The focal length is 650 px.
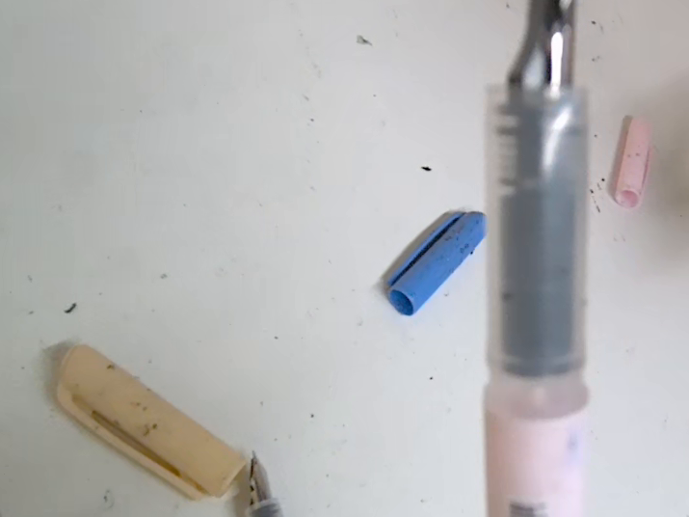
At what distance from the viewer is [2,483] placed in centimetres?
20.6

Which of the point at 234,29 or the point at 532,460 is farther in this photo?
the point at 234,29

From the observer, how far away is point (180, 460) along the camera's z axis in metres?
0.21

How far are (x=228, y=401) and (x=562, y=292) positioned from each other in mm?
182

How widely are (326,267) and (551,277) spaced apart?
20.2cm

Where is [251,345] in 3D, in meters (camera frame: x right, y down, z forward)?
(-0.029, 0.029, 0.239)

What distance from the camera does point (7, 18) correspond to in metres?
0.28

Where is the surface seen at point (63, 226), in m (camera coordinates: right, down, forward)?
(-0.085, -0.008, 0.246)

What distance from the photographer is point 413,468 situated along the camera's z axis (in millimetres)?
229

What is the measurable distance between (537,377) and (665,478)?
0.770 feet

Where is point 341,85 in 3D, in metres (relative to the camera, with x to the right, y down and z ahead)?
(0.003, -0.070, 0.306)

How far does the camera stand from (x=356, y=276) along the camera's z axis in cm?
26.2

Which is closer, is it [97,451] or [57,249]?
[97,451]

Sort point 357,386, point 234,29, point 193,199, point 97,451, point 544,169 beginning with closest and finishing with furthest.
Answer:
point 544,169
point 97,451
point 357,386
point 193,199
point 234,29

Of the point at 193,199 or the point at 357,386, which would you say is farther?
the point at 193,199

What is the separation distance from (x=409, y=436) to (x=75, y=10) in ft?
0.63

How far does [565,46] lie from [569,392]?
0.104 ft

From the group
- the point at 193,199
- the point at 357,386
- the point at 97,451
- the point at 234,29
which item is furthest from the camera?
the point at 234,29

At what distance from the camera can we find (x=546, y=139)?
0.192 feet

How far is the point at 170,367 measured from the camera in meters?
0.23

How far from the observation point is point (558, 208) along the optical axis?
59mm

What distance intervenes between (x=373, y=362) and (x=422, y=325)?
26mm

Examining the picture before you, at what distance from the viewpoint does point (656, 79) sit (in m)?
0.38
